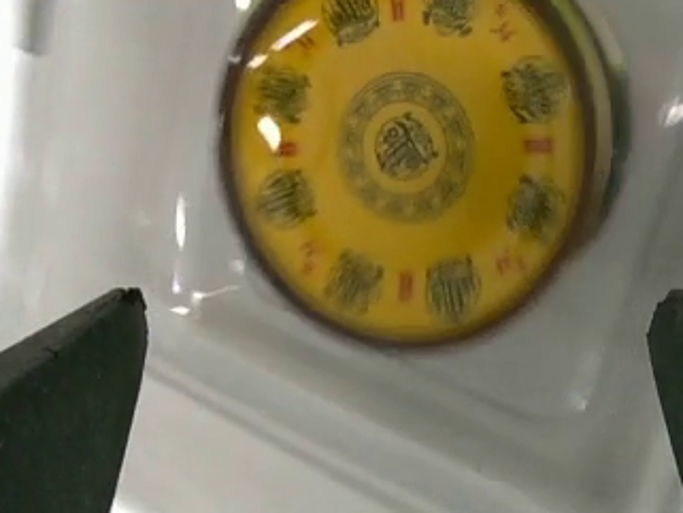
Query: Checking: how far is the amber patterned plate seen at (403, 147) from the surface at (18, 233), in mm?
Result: 297
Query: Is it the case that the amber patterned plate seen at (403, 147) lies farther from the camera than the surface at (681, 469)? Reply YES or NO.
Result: YES
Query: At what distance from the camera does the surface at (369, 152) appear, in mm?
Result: 315
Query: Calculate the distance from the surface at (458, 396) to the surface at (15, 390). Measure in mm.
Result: 300
